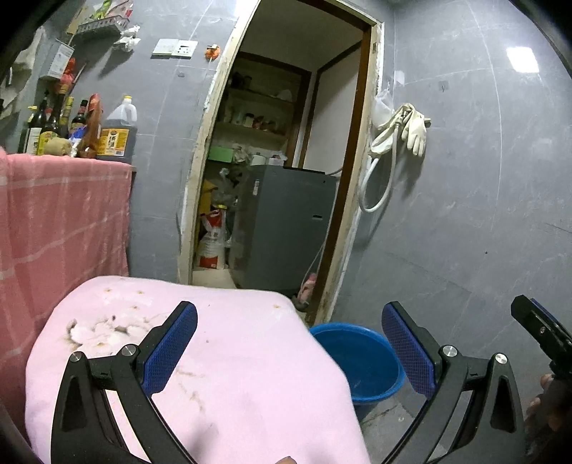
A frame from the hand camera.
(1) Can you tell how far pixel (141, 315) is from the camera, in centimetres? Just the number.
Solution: 28.7
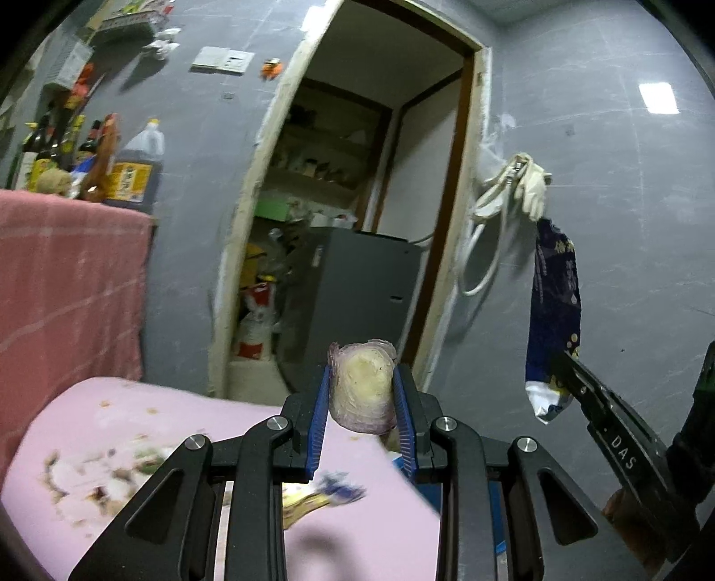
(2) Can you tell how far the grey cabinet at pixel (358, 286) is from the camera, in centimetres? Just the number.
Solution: 121.2
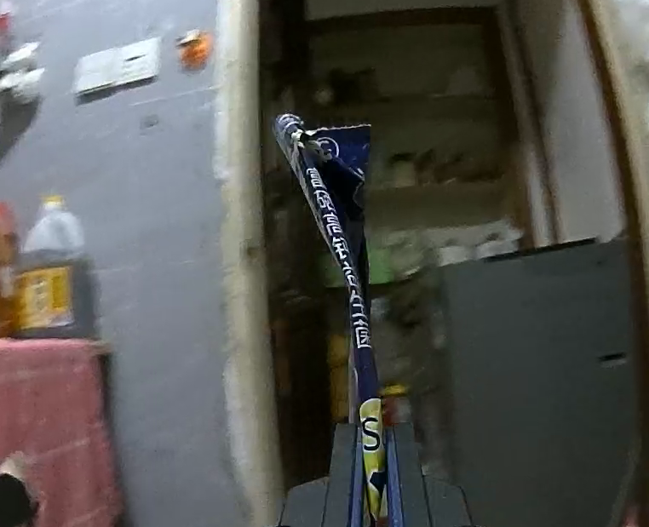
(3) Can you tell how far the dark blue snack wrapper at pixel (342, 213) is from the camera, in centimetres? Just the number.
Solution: 13.0
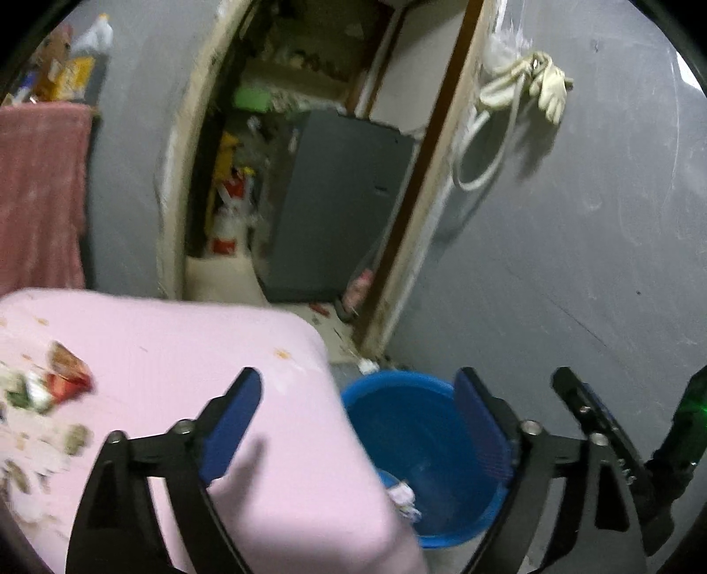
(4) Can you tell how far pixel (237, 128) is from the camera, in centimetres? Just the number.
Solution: 121.4
